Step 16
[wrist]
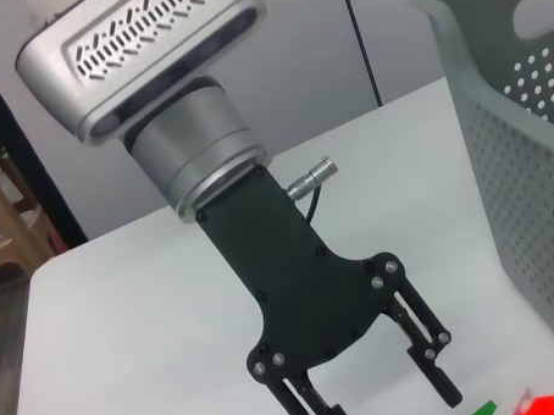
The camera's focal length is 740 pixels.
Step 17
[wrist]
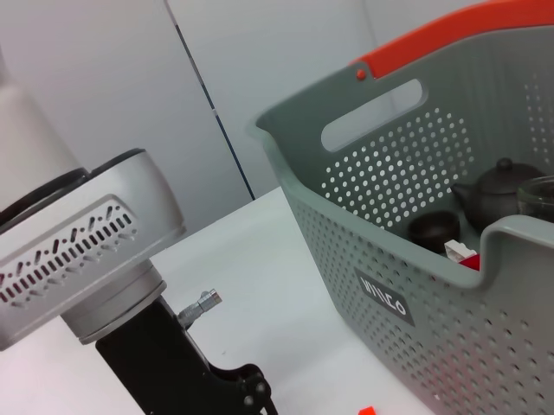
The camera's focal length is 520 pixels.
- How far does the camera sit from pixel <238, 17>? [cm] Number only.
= 81.8
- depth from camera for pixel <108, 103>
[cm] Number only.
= 79.3
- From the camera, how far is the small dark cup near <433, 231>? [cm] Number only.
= 50.5
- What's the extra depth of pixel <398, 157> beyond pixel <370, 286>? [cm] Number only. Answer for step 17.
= 17.4
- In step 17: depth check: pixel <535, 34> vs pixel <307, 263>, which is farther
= pixel <307, 263>
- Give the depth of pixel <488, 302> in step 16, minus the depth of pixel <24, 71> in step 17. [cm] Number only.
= -27.9
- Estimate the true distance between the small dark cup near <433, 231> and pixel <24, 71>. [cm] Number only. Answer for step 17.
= 59.7
